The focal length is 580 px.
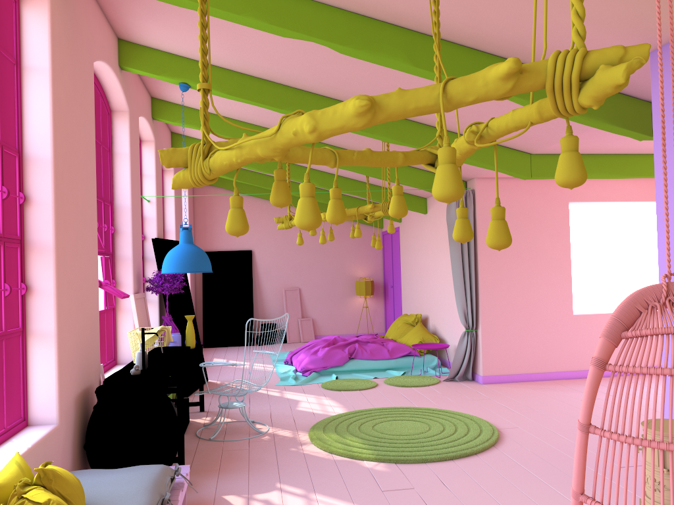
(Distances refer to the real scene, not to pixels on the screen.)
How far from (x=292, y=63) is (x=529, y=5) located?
252 cm

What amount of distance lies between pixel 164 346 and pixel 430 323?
577 centimetres

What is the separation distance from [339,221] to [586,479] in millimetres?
3210

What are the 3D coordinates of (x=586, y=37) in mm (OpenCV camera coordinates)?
(1669, -1481, 3899)

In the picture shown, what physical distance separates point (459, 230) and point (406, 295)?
944 cm

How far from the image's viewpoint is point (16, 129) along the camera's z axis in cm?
385

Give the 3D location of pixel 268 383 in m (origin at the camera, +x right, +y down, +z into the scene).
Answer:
(-1.03, 1.87, 8.82)

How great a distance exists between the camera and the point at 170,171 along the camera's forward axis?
10.3 metres

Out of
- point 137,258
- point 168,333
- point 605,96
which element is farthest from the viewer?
point 137,258

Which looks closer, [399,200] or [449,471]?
[399,200]

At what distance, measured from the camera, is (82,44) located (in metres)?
4.69

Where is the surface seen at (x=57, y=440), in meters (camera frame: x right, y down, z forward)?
(-1.84, 1.19, 3.84)

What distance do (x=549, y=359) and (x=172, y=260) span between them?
5.55m

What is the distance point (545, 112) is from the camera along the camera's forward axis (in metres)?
1.95

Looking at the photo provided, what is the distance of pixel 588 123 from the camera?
183 inches

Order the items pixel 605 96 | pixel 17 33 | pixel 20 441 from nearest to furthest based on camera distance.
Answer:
pixel 605 96, pixel 20 441, pixel 17 33

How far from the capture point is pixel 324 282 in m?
14.0

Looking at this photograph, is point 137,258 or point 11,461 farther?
point 137,258

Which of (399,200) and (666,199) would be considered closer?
(666,199)

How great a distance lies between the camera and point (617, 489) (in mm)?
1776

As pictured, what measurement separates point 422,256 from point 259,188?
15.3ft

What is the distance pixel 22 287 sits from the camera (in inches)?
151

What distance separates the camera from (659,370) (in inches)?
69.7
